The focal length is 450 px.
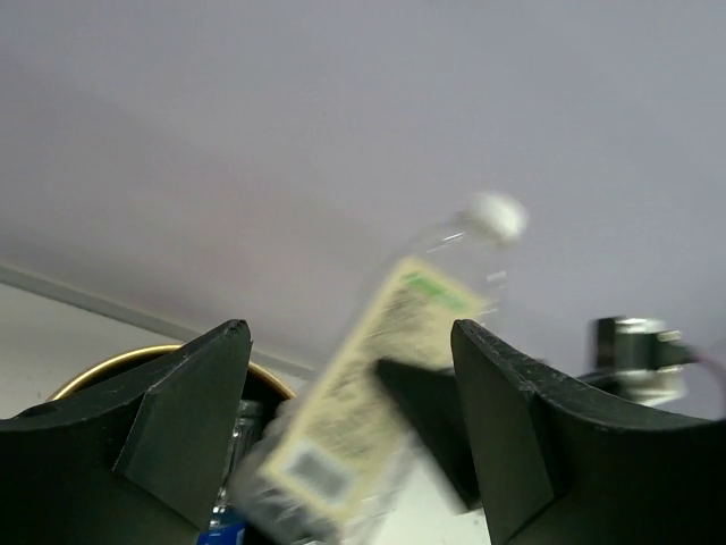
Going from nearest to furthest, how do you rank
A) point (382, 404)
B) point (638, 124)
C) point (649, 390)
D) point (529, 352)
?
point (382, 404) < point (649, 390) < point (638, 124) < point (529, 352)

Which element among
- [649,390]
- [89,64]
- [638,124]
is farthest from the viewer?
[638,124]

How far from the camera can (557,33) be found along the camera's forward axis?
45.1 centimetres

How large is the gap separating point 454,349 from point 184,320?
0.604 m

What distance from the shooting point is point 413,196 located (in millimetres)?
558

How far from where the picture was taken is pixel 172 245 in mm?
579

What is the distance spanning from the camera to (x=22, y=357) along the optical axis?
534 mm

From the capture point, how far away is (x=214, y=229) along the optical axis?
0.568 metres

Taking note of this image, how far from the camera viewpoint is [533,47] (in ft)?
1.500

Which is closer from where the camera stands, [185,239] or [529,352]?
[185,239]

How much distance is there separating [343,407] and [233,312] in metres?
0.480

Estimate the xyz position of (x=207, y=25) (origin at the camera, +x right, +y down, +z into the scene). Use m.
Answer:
(-0.151, -0.240, 0.417)

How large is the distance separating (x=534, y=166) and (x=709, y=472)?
0.554 meters

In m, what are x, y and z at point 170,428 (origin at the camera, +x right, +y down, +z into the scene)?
(-0.040, 0.030, 0.089)

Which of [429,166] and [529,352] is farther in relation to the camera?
[529,352]

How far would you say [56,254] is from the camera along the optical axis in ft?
1.887

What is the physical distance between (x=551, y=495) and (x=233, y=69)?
47.6cm

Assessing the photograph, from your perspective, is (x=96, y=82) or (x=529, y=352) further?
(x=529, y=352)

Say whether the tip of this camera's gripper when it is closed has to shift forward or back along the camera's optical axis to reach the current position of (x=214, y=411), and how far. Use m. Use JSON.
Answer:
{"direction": "back", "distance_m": 0.035}

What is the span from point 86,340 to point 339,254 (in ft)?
1.184

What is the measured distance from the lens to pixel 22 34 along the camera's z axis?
411mm

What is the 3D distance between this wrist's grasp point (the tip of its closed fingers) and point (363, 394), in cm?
8.6

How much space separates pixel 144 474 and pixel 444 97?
48.1 cm

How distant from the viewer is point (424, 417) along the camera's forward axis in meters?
0.215

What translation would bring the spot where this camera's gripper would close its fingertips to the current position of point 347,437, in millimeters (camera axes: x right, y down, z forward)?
(-3, 62, 70)

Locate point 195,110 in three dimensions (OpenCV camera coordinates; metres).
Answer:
(-0.181, -0.178, 0.468)

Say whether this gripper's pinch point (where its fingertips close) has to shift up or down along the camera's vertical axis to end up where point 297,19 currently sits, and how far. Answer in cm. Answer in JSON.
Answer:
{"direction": "up", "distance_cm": 26.5}
